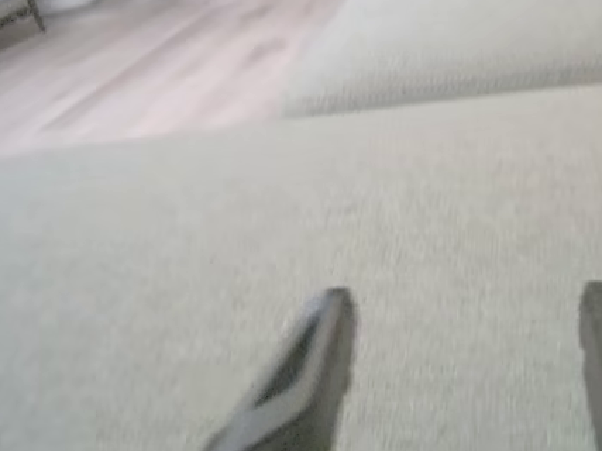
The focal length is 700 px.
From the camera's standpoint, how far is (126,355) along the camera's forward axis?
0.940 feet

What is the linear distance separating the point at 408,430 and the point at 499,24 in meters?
0.526

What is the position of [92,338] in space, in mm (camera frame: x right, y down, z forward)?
(-82, 46, 303)

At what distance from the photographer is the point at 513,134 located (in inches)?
14.51

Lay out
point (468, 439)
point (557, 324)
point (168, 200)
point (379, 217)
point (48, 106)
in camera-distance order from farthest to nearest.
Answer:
point (48, 106)
point (168, 200)
point (379, 217)
point (557, 324)
point (468, 439)

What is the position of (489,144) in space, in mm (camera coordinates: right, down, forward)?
(101, -44, 365)

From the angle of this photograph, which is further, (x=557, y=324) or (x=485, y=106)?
(x=485, y=106)

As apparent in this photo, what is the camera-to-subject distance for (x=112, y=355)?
289mm

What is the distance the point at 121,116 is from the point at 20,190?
4.878ft

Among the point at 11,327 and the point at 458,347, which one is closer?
the point at 458,347

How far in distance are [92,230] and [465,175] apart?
0.641 ft

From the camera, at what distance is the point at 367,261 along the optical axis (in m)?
0.293

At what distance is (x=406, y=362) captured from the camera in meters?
0.237

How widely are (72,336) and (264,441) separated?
0.243 metres

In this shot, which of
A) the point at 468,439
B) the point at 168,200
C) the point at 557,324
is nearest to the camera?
the point at 468,439

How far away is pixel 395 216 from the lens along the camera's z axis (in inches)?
12.59

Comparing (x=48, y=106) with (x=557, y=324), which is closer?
(x=557, y=324)

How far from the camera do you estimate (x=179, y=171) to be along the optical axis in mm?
435

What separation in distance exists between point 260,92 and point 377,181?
4.990 feet

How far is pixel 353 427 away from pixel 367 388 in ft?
0.052

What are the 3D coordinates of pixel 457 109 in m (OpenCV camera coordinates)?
(0.099, -0.075, 0.437)

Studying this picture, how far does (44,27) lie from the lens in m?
3.208

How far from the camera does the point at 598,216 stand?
0.278 metres
